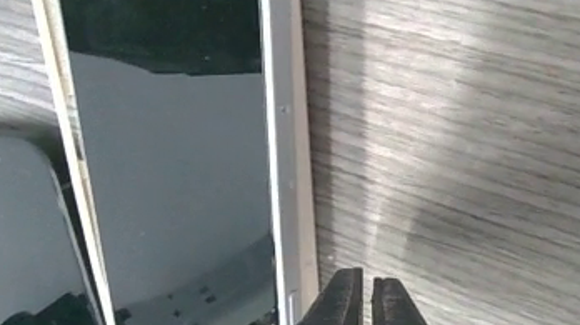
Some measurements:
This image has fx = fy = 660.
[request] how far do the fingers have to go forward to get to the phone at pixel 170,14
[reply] 42 mm
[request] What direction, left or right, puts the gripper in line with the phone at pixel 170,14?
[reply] left
